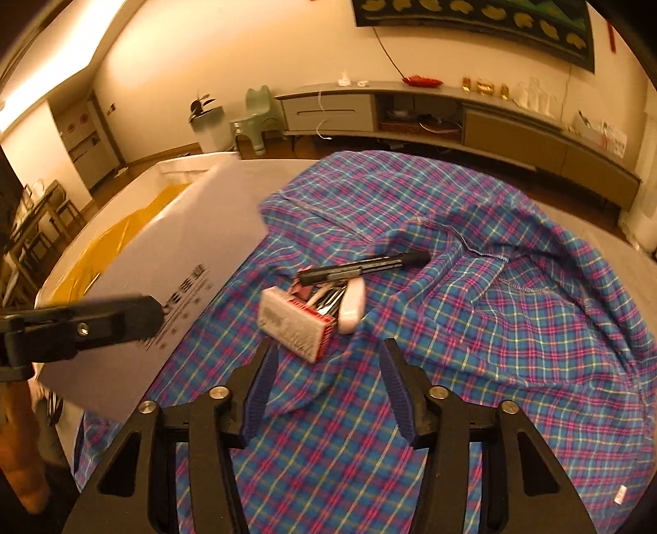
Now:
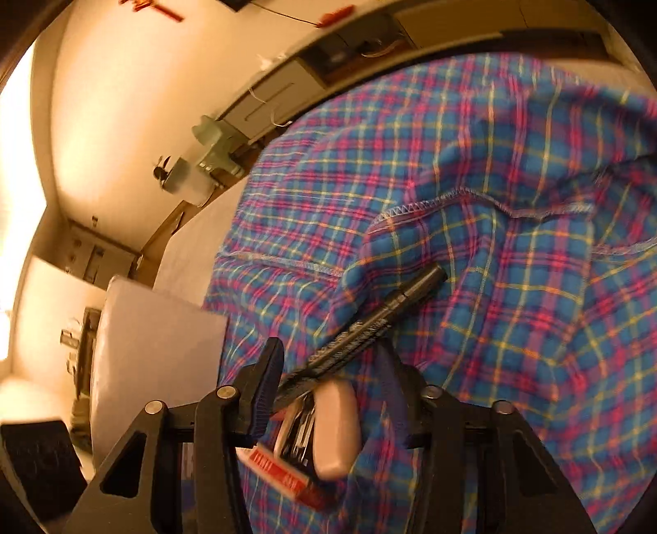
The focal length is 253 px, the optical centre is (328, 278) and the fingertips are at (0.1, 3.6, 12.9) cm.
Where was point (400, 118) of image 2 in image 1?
[438, 187]
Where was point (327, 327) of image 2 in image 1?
[367, 251]
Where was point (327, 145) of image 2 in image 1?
[391, 176]
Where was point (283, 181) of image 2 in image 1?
[350, 178]
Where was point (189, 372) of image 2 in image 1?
[230, 247]
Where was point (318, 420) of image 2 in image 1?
[347, 292]
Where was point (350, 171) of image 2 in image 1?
[397, 196]
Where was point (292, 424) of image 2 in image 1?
[328, 290]
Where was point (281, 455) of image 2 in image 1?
[314, 304]
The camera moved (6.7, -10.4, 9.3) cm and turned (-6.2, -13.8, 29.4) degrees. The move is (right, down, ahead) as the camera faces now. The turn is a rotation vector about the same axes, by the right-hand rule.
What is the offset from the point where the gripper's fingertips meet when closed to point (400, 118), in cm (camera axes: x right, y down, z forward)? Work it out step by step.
In image 1: (438, 187)
Lens distortion: significant, but it mostly cancels in the depth
Without the rotation = (438, 187) rotated by (6.2, 13.8, -29.4) degrees = (445, 73)
Disparity in x = 445 - 400 = 45 px
Pixels from centre = 445 - 328 = 117 px
Depth = (focal length * move right - pixels from centre * move ahead) / disparity = (253 * 6.7 - 117 * 9.3) / 45 = (1695.1 - 1088.1) / 45 = 607 / 45 = 13.5 cm
Right of the camera: about 4.7 cm
Down from the camera: about -10.4 cm
Offset = (right, down, depth) - fingertips = (4.7, -10.4, 13.5) - (0.1, 3.6, 12.9) = (4.6, -14.0, 0.6) cm
Would the fingertips close on that exact spot? no
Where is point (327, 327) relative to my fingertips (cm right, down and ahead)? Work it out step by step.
In image 1: (367, 251)
Lens distortion: small
Without the rotation = (367, 251) rotated by (6.2, 13.8, -29.4) degrees = (404, 188)
Disparity in y = 188 - 327 = -139 px
Pixels from centre = 188 - 278 = -90 px
Depth = (focal length * move down - pixels from centre * move ahead) / disparity = (253 * (-10.4) - (-90) * 9.3) / (-139) = (-2631.2 - (-837)) / (-139) = -1794.2 / (-139) = 12.9 cm
Right of the camera = (x - centre x) * depth / focal length = (327 - 328) * 12.9 / 253 = -0.1 cm
Down from the camera = (y - centre y) * depth / focal length = (327 - 278) * 12.9 / 253 = 2.5 cm
Offset = (right, down, depth) - fingertips = (-0.1, 2.5, 12.9) - (0.1, 3.6, 12.9) = (-0.2, -1.1, 0.0) cm
Would the fingertips close on that exact spot? maybe
